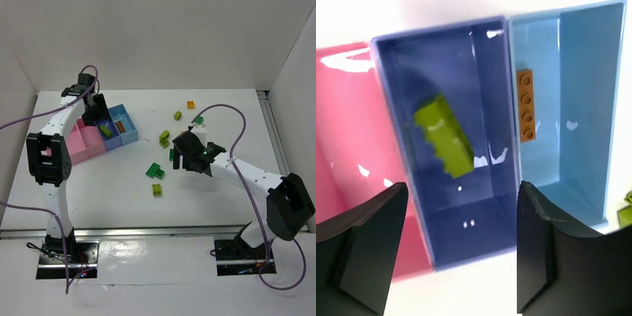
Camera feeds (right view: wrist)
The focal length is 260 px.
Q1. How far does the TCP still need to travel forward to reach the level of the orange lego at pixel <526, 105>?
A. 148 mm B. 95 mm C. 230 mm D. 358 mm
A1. B

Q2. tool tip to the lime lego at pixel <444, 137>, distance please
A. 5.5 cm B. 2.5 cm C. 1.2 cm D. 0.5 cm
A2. A

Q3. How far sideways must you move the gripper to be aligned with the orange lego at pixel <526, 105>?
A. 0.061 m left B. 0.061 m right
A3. B

